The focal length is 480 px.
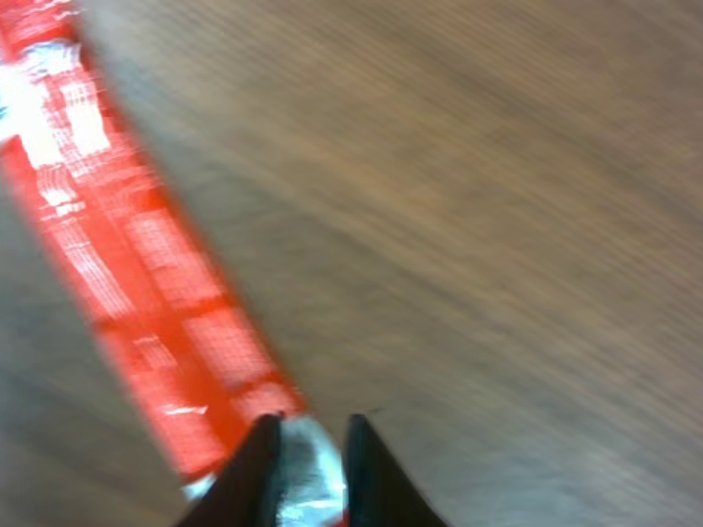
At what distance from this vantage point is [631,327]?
0.136m

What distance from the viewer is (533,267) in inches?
5.15

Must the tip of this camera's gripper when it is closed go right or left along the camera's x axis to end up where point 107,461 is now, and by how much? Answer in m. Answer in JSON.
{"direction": "left", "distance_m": 0.046}

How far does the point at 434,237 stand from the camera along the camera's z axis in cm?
12.5

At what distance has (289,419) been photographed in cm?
10.7

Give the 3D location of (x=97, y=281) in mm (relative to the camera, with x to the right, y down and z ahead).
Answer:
(-55, 4, 99)

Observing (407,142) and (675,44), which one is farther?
(675,44)

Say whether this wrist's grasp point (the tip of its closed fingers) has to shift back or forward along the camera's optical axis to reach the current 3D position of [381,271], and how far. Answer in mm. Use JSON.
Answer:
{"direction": "forward", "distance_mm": 26}

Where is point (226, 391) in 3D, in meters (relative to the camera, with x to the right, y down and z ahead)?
(-0.028, 0.028, 0.103)

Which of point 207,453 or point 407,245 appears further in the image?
point 407,245

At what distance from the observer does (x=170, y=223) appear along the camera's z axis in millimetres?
105

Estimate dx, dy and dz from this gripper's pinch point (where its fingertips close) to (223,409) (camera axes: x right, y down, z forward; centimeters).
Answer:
(-2.0, -0.2, 0.8)

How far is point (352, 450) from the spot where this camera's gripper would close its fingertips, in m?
0.017

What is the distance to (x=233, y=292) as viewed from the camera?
0.363 feet

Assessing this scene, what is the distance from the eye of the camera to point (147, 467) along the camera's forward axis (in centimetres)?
10.3

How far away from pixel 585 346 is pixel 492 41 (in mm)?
87

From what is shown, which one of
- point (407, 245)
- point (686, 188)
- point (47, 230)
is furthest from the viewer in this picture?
point (686, 188)

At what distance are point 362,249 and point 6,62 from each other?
9.3 cm

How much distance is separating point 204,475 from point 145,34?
0.347 feet

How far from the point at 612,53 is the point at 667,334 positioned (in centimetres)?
8.3

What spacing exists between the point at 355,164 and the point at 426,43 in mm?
41

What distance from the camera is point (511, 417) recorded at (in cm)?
12.5

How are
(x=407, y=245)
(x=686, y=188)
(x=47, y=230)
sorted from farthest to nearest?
1. (x=686, y=188)
2. (x=407, y=245)
3. (x=47, y=230)

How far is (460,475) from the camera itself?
4.72 inches

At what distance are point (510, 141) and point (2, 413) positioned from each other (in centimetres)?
14.1

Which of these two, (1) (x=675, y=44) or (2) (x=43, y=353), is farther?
(1) (x=675, y=44)

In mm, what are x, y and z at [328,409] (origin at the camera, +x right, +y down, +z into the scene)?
(-6, 35, 114)
